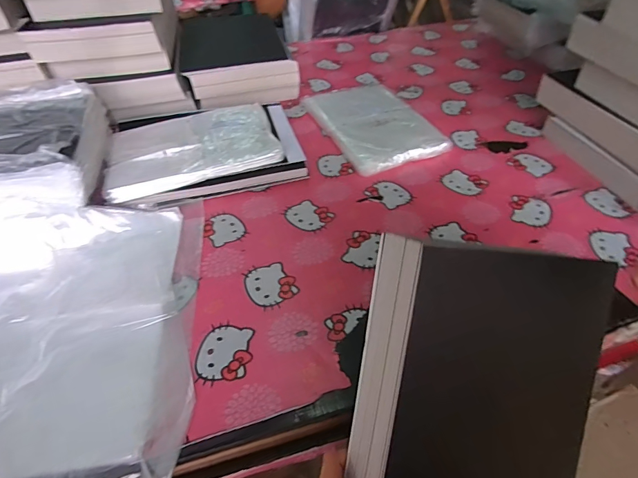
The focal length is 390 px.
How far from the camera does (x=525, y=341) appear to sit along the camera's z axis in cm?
47.9

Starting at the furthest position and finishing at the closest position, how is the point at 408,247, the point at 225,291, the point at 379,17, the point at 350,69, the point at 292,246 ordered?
the point at 379,17 → the point at 350,69 → the point at 292,246 → the point at 225,291 → the point at 408,247

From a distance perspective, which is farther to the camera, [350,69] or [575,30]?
[350,69]

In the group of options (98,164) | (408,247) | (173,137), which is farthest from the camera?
(173,137)

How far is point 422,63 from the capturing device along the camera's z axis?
1183 millimetres

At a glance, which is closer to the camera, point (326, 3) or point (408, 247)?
point (408, 247)

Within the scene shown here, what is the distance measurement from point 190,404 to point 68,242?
36.4cm

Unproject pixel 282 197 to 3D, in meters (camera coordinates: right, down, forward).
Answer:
(-0.070, -0.081, 0.759)

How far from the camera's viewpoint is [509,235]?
0.675 metres

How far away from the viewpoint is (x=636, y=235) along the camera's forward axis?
654 millimetres

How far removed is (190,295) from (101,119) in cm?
47.1

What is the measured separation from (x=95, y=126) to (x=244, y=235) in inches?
14.68

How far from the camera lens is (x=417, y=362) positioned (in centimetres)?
57.2

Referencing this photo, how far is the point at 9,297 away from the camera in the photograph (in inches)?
22.84

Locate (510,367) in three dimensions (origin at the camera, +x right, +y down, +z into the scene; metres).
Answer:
(0.243, 0.163, 0.496)

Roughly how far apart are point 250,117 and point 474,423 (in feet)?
2.334

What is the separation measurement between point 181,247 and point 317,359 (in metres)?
0.310

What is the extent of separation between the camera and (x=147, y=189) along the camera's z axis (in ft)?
2.378

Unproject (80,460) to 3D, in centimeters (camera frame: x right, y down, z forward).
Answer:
(-26.5, 24.6, 43.4)

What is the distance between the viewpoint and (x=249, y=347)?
0.534 m

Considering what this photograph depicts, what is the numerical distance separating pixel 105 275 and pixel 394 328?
0.499 metres

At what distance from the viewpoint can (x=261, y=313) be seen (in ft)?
1.874

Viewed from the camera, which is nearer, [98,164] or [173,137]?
[98,164]
